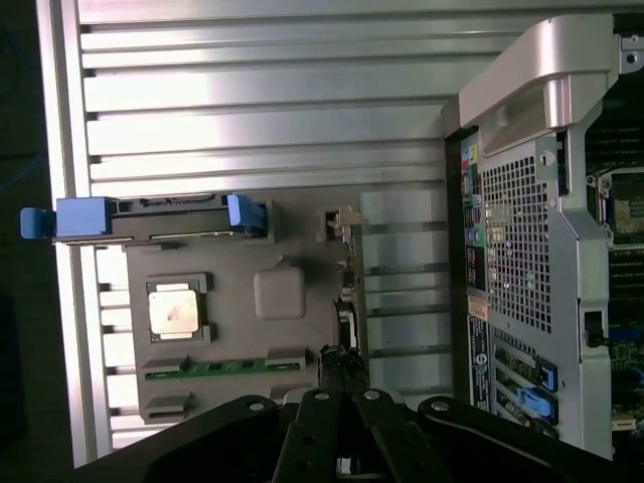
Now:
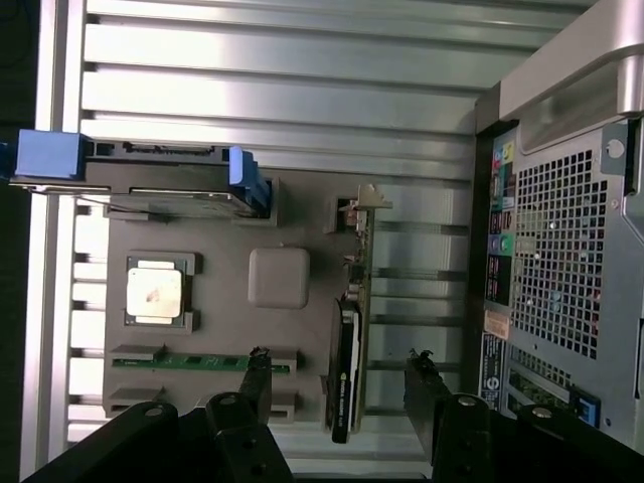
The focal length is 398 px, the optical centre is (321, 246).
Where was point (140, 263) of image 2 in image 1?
[158, 287]
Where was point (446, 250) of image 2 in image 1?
[429, 244]
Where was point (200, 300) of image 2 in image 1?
[215, 313]
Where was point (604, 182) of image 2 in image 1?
[544, 184]
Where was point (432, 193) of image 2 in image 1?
[411, 195]
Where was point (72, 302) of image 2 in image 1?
[102, 327]
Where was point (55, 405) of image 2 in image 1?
[98, 417]
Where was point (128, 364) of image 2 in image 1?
[158, 377]
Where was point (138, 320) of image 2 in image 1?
[162, 337]
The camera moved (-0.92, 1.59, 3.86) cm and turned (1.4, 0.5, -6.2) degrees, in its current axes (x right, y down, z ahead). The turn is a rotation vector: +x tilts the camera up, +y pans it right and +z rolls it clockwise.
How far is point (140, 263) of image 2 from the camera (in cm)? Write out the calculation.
In image 1: (158, 287)
Lens distortion: small
Corrected for the turn = (158, 287) rotated by (-1.4, -0.5, 6.2) degrees = (150, 279)
Shift in y = 279 - 263 = 16 px
Pixels from centre = 279 - 246 = 33 px
Depth = (focal length * move down - pixels from centre * move ahead) / shift = (398 * 1.59 - 33 * 3.86) / 16 = (632.82 - 127.38) / 16 = 505.44 / 16 = 31.6 cm
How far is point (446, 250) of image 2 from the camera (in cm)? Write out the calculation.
In image 1: (429, 244)
Lens distortion: small
Corrected for the turn = (429, 244) rotated by (-1.4, -0.5, 6.2) degrees = (424, 265)
Shift in x = 424 - 446 = -22 px
Pixels from centre = 424 - 321 = 103 px
Depth = (focal length * move right - pixels from centre * move ahead) / shift = (398 * (-0.92) - 103 * 3.86) / (-22) = (-366.16 - 397.58) / (-22) = -763.74 / (-22) = 34.7 cm
